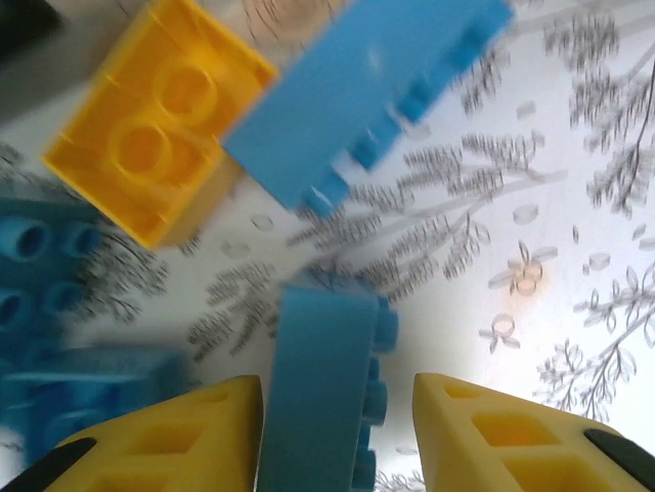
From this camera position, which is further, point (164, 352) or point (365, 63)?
point (164, 352)

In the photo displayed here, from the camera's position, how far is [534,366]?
0.11 m

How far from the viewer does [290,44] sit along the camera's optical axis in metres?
0.10

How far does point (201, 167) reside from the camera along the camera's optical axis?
0.09 m

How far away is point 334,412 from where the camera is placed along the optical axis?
0.246 ft

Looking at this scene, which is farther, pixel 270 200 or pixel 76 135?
pixel 270 200

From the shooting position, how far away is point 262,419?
0.09 m

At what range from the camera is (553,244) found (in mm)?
106

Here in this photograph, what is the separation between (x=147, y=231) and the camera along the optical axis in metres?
0.09

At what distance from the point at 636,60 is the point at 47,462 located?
152mm

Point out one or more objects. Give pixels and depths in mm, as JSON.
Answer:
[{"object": "orange-yellow lego", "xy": [155, 134], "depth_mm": 86}, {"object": "long blue lego", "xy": [318, 380], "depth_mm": 75}]

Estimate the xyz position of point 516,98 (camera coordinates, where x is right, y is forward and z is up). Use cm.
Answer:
(4.9, 10.4, 3.9)

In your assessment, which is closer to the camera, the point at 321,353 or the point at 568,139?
the point at 321,353

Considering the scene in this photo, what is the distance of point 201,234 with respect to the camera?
0.358ft

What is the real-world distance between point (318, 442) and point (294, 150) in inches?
2.19

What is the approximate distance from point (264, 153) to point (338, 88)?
1.9 cm

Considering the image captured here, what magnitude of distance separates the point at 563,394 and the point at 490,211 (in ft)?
0.18

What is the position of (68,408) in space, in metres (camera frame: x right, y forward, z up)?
(-0.067, 0.100, -0.041)
